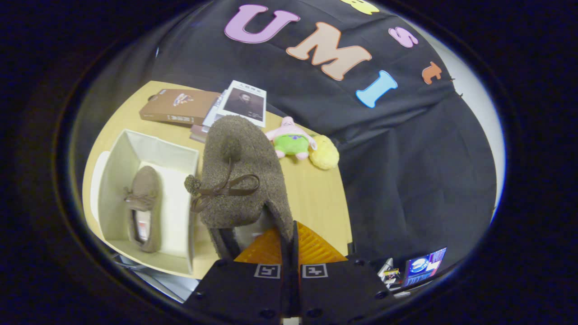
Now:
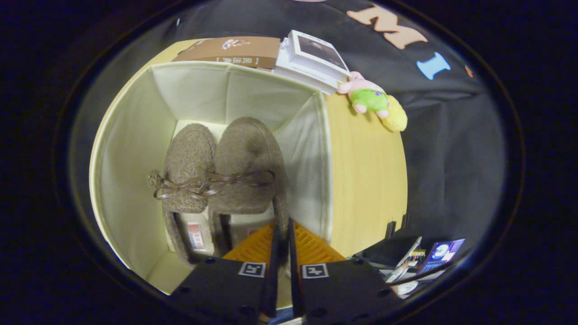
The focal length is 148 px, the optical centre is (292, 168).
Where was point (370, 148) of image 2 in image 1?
[291, 187]
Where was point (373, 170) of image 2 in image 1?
[293, 206]
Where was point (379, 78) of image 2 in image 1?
[319, 118]
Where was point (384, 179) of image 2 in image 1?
[310, 213]
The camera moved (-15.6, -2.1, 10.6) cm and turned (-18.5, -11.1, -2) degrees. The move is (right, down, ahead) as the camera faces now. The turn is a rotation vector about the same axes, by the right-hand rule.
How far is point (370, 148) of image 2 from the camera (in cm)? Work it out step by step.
In image 1: (291, 187)
Lens distortion: too large to triangulate
Estimated depth ≈ 44.3 cm
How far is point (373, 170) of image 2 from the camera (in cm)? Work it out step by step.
In image 1: (293, 206)
Lens distortion: too large to triangulate
Estimated depth ≈ 43.0 cm
